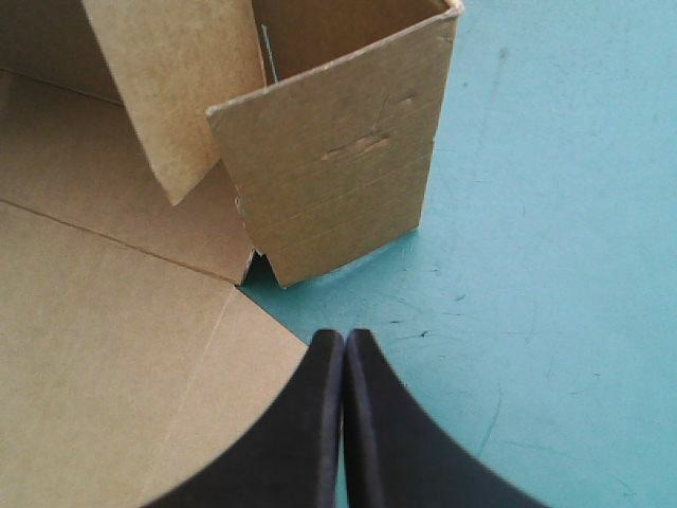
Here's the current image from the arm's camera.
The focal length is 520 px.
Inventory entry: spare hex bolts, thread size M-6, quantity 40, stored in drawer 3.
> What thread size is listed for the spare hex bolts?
The listed thread size is M-6.
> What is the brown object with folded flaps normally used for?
Packing or shipping items
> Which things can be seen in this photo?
An open cardboard box, a teal surface and the dark tip of a gripper are in view.
> How far off is the flat lid @ 106,350 from whoever took this picture, in inches?
13.3 inches.
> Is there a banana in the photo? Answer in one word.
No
